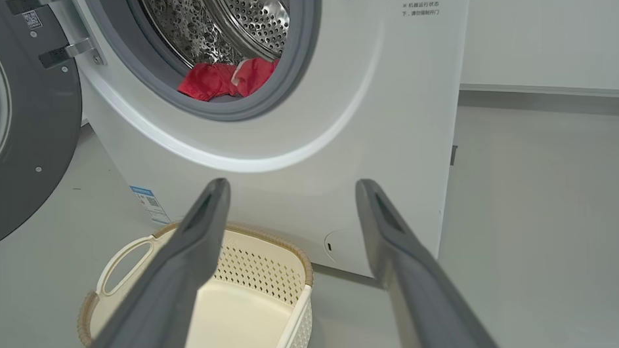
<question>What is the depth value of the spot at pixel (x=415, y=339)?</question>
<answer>6.7cm</answer>
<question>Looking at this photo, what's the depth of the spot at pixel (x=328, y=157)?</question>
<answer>38.5cm</answer>
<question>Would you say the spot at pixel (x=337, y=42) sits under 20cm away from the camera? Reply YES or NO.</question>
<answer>NO</answer>
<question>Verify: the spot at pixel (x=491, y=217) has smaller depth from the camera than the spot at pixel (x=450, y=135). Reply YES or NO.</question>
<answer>NO</answer>
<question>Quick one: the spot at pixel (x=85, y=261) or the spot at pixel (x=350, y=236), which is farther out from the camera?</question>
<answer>the spot at pixel (x=85, y=261)</answer>
